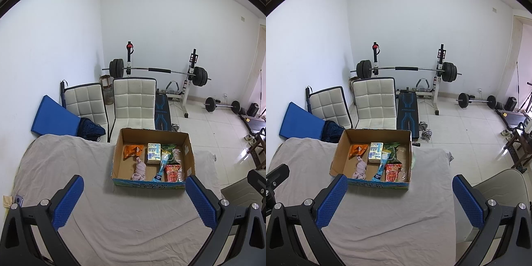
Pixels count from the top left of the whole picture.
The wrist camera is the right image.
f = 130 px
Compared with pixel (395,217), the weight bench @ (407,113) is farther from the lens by 1.248 meters.
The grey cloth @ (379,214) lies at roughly 0.410 meters from the camera.
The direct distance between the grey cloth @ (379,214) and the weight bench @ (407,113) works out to 1.383 meters.
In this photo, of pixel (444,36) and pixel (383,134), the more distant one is pixel (444,36).
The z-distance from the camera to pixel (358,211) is 0.415 meters.
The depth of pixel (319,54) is 0.928 meters.
